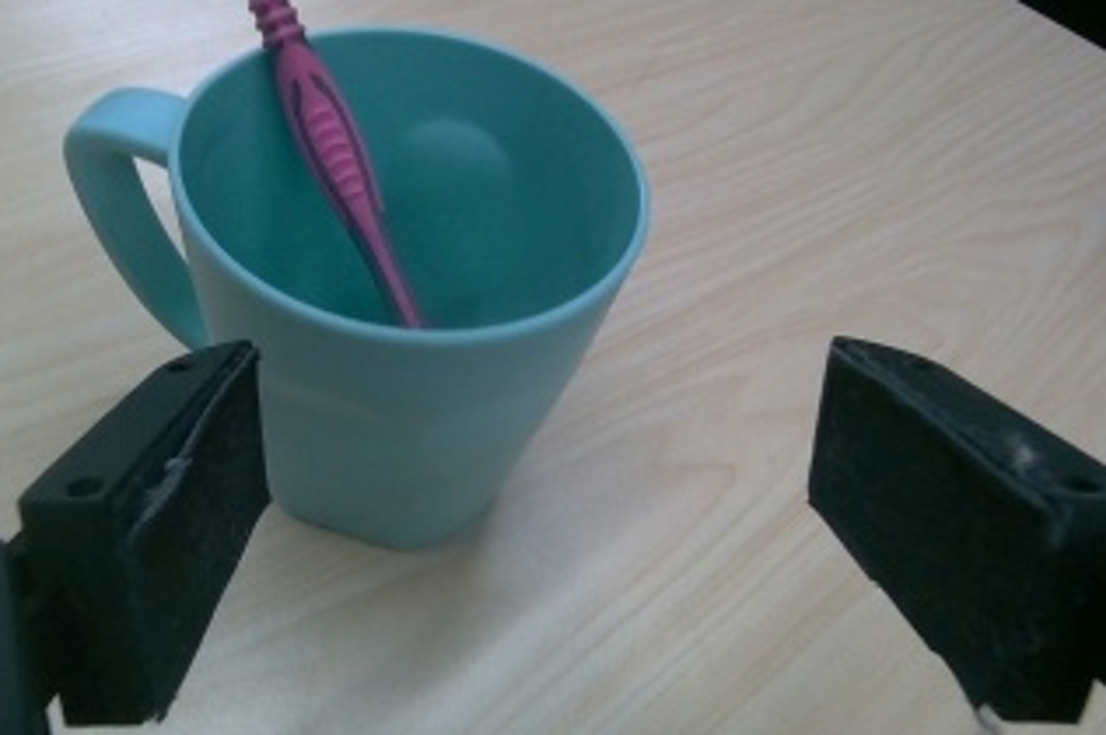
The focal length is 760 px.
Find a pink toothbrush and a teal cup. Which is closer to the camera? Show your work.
Pink toothbrush: pixel (323, 127), depth ≈ 15.7 cm
Teal cup: pixel (400, 411), depth ≈ 13.1 cm
Comparison: 13.1 < 15.7
Answer: teal cup
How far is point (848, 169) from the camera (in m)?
0.338
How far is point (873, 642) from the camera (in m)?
0.203
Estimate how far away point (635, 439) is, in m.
0.231
